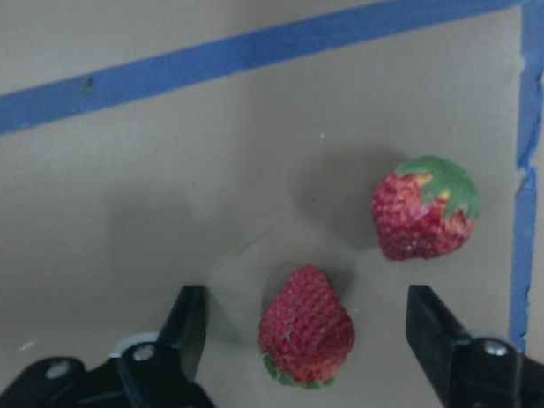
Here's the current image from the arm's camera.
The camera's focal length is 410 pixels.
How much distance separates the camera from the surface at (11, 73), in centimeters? 10.7
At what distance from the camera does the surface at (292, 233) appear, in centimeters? 14.2
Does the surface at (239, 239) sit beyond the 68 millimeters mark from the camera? yes
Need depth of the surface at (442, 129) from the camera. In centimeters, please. 13.9
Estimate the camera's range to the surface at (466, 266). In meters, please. 0.165
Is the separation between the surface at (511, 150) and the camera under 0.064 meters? no
